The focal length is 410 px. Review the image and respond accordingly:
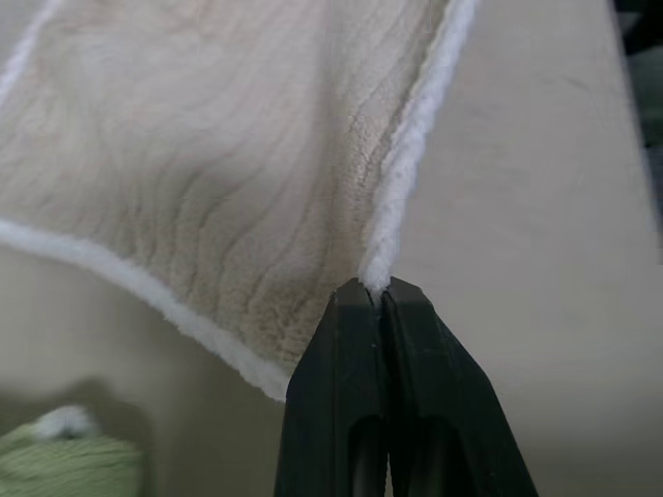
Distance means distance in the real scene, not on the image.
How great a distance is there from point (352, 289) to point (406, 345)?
18mm

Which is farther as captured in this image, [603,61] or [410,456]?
[603,61]

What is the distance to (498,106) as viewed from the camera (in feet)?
0.568

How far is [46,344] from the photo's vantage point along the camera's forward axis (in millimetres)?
146

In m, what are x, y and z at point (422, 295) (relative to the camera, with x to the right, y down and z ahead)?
(0.018, 0.009, 0.079)

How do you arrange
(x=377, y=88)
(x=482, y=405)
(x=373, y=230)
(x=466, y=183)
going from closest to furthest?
1. (x=482, y=405)
2. (x=373, y=230)
3. (x=377, y=88)
4. (x=466, y=183)

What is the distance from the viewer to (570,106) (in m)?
0.180

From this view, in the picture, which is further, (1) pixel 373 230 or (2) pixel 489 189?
(2) pixel 489 189

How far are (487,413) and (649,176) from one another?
0.551 feet

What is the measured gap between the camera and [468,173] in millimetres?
161

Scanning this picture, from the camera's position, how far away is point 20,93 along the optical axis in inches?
6.97

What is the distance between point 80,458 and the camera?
0.366 feet

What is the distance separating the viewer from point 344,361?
0.212ft

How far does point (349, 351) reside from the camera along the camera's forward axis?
0.217 ft

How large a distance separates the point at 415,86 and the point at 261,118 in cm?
6.4

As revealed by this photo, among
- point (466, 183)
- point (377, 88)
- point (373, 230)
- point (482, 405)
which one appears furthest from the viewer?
point (466, 183)

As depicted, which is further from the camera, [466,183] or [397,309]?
[466,183]

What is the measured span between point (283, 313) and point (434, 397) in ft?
0.181

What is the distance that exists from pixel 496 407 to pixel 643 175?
165 millimetres

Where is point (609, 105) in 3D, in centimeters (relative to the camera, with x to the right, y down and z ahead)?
(12.7, -6.7, 18.2)

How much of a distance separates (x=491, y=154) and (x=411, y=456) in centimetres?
13.7

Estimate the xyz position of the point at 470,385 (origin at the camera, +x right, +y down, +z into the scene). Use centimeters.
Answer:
(2.2, 2.1, 6.3)

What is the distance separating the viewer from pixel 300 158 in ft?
0.458
